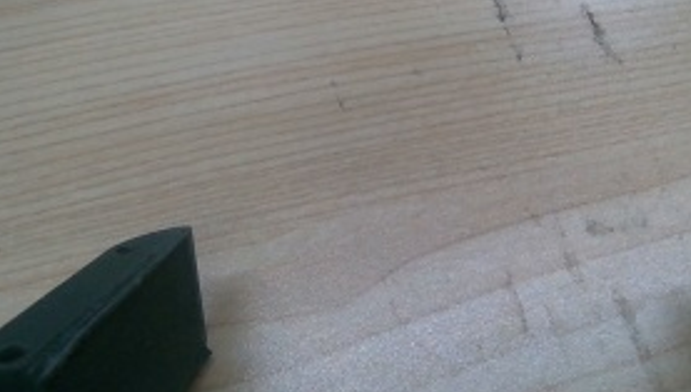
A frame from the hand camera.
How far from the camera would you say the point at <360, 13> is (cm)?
13.5 cm
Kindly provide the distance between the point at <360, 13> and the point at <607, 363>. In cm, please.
9.7 cm
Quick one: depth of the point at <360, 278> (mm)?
103 mm
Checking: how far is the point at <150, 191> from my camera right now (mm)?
118 mm
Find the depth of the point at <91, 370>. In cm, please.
6.4 cm
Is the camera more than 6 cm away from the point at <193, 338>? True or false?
True
